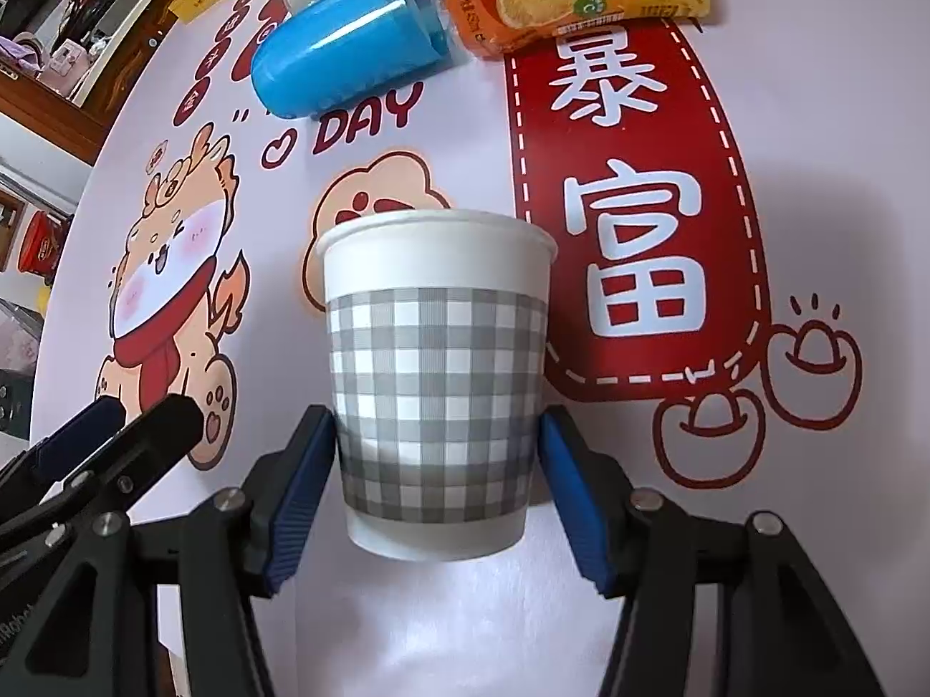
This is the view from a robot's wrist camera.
The span of the grey-checked white paper cup near (435, 299) from edge to edge is 6 cm.
As the crow flies, the blue cup near (372, 31) to the grey-checked white paper cup near (435, 299) is 15 cm.
The blue cup near (372, 31) sits 18 cm from the camera.
